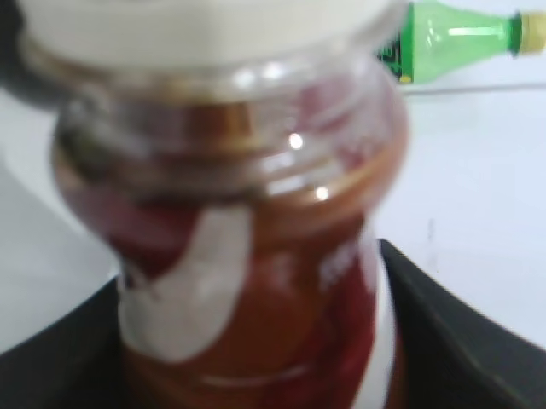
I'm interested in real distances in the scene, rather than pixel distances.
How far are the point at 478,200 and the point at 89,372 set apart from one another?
1.064 ft

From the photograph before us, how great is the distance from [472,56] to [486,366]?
0.267 meters

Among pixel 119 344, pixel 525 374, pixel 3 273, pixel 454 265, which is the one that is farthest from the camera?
pixel 454 265

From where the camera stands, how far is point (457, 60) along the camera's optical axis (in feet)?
0.936

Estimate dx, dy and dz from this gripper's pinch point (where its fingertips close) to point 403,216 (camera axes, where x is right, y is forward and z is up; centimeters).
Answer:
(10.4, 21.5, 0.3)

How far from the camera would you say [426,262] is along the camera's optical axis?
1.059 feet

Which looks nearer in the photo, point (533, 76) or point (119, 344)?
point (119, 344)

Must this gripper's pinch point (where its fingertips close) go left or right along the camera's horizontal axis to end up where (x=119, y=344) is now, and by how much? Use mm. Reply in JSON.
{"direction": "left", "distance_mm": 29}

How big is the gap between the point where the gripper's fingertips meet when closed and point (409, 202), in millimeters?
245

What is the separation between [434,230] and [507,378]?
0.283m

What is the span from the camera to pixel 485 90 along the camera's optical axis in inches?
13.11

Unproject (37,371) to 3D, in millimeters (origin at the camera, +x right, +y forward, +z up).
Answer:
(-36, 65, -28)

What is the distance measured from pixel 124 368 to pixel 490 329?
0.071 metres

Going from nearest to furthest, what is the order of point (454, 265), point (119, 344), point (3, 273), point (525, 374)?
point (525, 374) → point (119, 344) → point (3, 273) → point (454, 265)

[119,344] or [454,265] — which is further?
[454,265]

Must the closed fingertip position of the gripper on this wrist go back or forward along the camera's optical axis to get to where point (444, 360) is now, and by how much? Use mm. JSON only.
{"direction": "back", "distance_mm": 50}

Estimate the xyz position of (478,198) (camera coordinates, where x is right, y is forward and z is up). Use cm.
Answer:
(16.0, 33.2, -0.8)

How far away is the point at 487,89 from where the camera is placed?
0.331m

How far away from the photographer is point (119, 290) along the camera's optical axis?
93mm

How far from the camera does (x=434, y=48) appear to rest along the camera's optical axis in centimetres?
28.2

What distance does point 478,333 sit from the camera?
0.075 m

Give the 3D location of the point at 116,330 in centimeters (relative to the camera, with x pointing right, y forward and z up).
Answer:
(-3.1, 8.1, -2.7)

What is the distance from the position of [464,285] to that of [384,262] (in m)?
0.245

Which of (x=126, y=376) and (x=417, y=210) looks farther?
(x=417, y=210)

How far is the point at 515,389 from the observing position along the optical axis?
5.7cm

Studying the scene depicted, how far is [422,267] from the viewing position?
0.322 metres

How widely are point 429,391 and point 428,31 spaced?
257 mm
